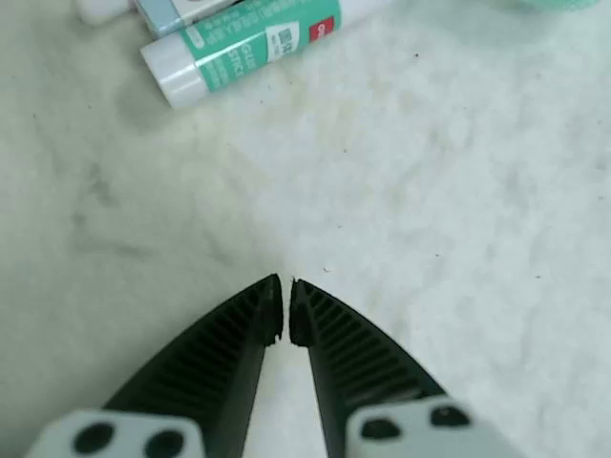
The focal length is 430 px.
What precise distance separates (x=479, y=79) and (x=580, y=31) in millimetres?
45

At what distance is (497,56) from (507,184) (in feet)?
0.16

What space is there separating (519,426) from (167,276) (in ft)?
0.43

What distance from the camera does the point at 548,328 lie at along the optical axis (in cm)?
15.2

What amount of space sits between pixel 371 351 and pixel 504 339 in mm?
73

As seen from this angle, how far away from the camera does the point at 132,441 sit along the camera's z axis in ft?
0.24

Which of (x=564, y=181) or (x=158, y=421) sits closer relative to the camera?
(x=158, y=421)

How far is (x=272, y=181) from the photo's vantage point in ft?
0.49

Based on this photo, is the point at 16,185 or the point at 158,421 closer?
the point at 158,421

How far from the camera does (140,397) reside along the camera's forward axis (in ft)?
0.29

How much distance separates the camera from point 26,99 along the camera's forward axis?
14.5 cm

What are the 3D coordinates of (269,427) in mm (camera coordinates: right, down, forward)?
(-15, 66, 143)

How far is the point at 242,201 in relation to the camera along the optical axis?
0.15 meters

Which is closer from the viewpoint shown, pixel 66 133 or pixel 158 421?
pixel 158 421

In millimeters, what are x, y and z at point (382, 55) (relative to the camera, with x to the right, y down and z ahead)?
(25, -64, 159)

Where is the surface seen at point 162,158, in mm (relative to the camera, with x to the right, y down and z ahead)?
(-52, -24, 147)

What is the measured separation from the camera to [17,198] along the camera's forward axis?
0.463 ft

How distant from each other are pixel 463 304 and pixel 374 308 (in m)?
0.03

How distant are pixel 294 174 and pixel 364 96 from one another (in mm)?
38

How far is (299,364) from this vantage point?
0.476 feet

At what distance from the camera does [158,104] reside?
14.9cm
